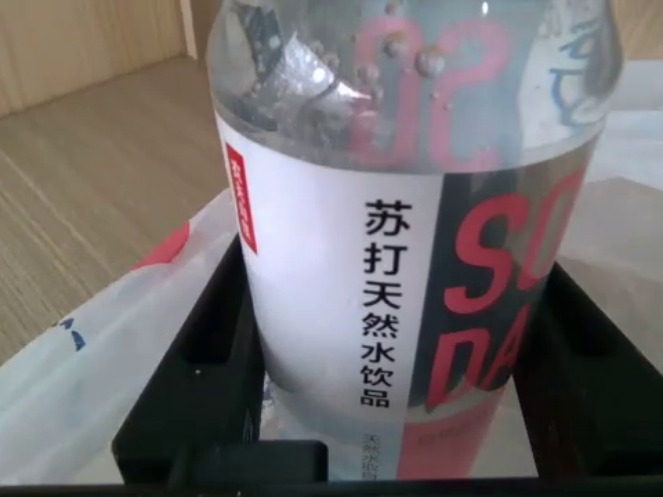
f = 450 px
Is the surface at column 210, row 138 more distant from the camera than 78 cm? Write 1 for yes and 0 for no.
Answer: 0
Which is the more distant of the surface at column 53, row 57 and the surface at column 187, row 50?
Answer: the surface at column 187, row 50
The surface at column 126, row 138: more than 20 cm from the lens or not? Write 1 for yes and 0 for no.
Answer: 1
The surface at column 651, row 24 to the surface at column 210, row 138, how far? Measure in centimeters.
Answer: approximately 30.4 cm
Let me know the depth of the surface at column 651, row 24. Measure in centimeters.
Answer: approximately 24.0 cm
